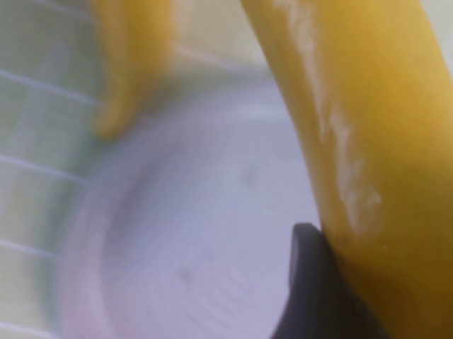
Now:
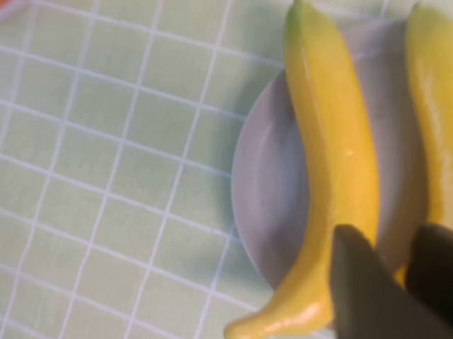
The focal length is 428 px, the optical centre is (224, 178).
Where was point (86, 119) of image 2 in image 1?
out of view
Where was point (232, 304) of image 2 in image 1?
out of view
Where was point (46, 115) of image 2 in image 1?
out of view
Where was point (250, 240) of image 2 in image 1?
out of view
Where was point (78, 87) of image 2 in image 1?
out of view
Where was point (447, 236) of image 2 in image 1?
on the gripper
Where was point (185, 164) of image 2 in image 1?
out of view
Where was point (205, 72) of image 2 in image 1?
[24, 119]
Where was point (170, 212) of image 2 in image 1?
out of view
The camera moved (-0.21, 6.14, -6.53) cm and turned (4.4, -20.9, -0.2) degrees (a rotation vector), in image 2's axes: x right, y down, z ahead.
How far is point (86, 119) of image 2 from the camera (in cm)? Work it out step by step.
In image 1: out of view, so can't triangulate
Depth ≈ 31.4 cm
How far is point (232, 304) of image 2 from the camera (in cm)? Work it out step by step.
In image 1: out of view, so can't triangulate
Depth ≈ 29.5 cm
